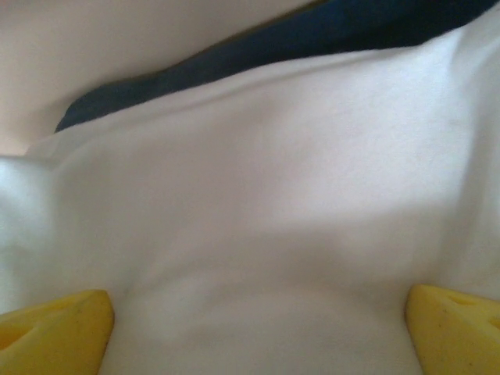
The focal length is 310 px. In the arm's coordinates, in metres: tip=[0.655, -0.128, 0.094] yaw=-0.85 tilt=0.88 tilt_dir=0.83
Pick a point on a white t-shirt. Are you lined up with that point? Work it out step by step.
White t-shirt: pixel (258, 214)
Where the gripper would land if it went straight down: (258, 305)
Gap right in the picture ≈ 0.001 m
Gap up in the picture ≈ 0.030 m
Picture right, in the arm's axes = (cos(yaw), sin(yaw)) = (cos(-0.85), sin(-0.85)) = (0.660, -0.751)
Picture up, in the arm's axes = (-sin(yaw), cos(yaw)) = (0.751, 0.660)
Move = gap right × picture right + gap up × picture up = 0.001 × (0.660, -0.751) + 0.030 × (0.751, 0.660) = (0.023, 0.019) m
Target = tip + move = (0.655, -0.128) + (0.023, 0.019) = (0.678, -0.109) m
Distance to move = √(0.023² + 0.019²) = 0.030 m
Lined up (within 0.02 m)? 0.030 ≥ 0.02, so no
